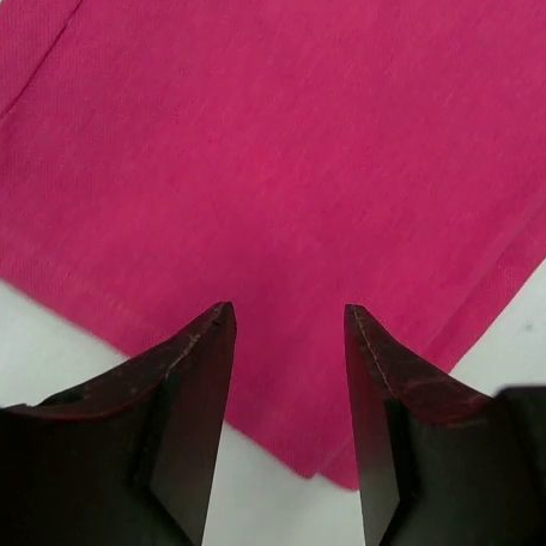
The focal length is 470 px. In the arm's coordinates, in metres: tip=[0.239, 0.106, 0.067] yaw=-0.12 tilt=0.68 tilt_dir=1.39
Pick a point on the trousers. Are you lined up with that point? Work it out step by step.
Trousers: at (314, 151)
Spot straight below the gripper: (287, 276)
Gap right in the picture: about 0.011 m
Gap up in the picture: about 0.052 m
Picture right, in the arm's axes = (cos(yaw), sin(yaw)) = (cos(-0.12), sin(-0.12)) = (0.993, -0.120)
Picture up, in the arm's axes = (-sin(yaw), cos(yaw)) = (0.120, 0.993)
Move = gap right * picture right + gap up * picture up = 0.011 * (0.993, -0.120) + 0.052 * (0.120, 0.993) = (0.017, 0.050) m
Target = tip + move = (0.239, 0.106) + (0.017, 0.050) = (0.256, 0.156) m
Length of the move = sqrt(0.017^2 + 0.050^2) = 0.053 m
Lined up (within 0.02 m)? 0.053 >= 0.02, so no
